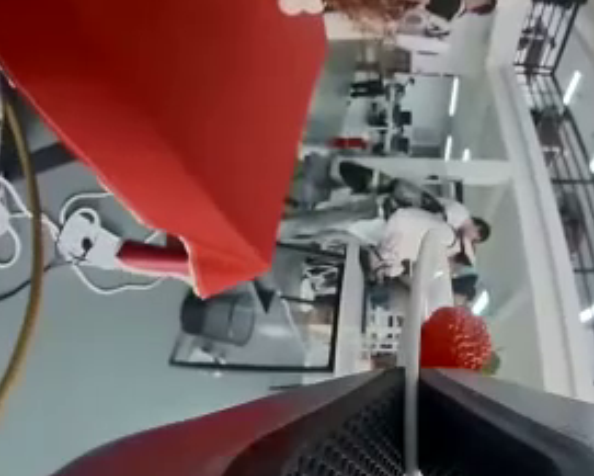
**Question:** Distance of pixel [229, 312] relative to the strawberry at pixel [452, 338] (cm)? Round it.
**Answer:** The distance is about 146 centimetres.

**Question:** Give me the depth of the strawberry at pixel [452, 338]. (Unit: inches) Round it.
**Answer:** Around 5 inches.

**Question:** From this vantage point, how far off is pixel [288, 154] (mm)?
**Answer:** The depth is 631 millimetres.

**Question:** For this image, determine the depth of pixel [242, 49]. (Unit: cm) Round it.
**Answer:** It's 43 centimetres away.

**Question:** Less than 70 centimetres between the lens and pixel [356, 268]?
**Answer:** no

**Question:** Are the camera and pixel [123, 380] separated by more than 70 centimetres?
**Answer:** yes

